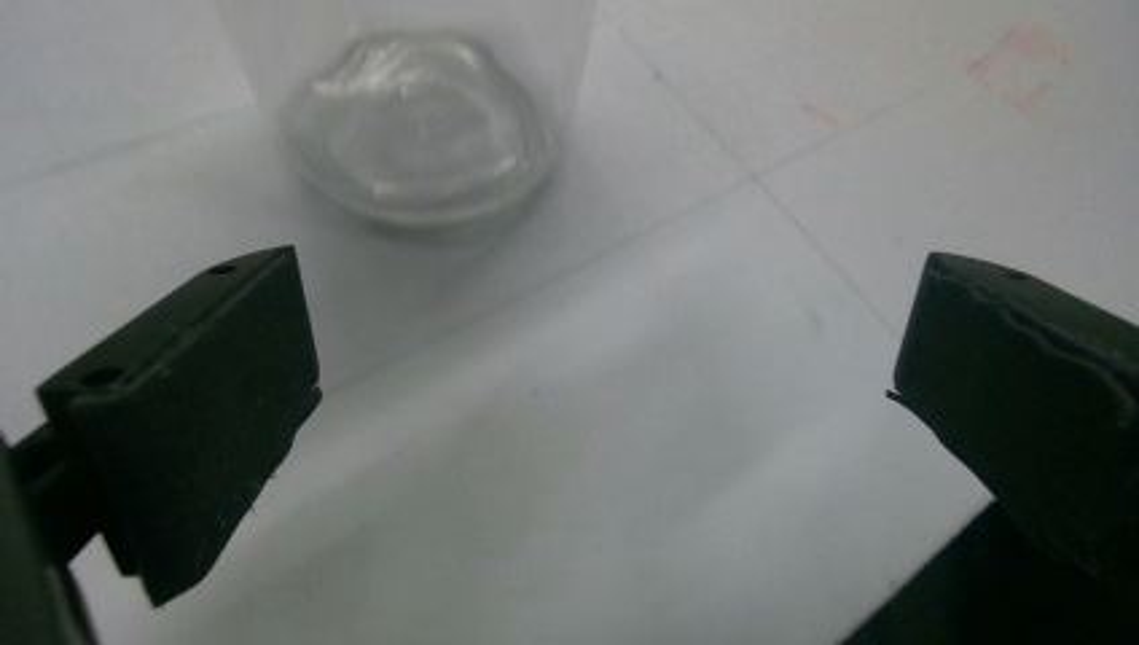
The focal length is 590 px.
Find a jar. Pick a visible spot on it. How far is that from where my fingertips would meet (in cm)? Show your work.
Where the fingertips would meet: pixel (595, 297), depth ≈ 10.8 cm
Jar: pixel (415, 122), depth ≈ 17.5 cm
Ahead = object depth - fingertip depth = 17.5 - 10.8 = 6.7 cm
Right of the fingertips ≈ -5.1 cm
Down from the fingertips ≈ -5.6 cm
Straight-line distance = sqrt(ahead^2 + right^2 + down^2) = sqrt(6.7^2 + (-5.1)^2 + (-5.6)^2) = 10.1 cm
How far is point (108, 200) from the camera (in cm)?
15.1
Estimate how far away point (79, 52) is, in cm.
17.2
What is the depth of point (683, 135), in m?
0.186
